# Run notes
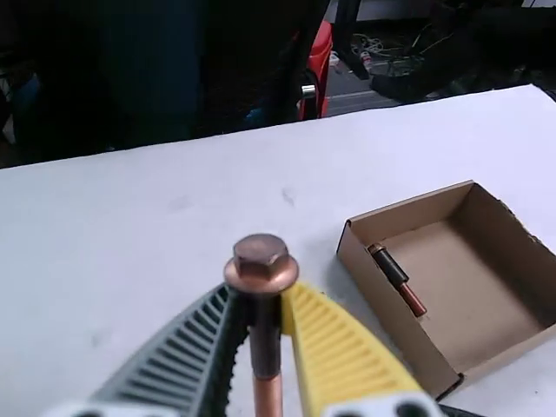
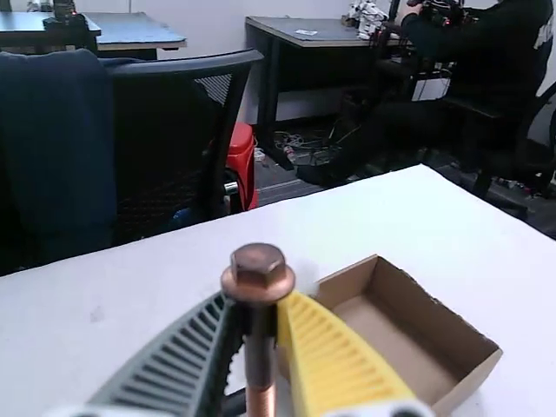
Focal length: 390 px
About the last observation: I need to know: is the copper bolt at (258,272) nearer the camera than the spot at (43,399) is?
yep
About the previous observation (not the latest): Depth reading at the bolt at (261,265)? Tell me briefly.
11.2 cm, roughly.
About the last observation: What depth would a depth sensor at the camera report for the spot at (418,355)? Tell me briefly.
43.3 cm.
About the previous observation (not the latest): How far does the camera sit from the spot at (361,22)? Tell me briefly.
Maybe 234.9 cm.
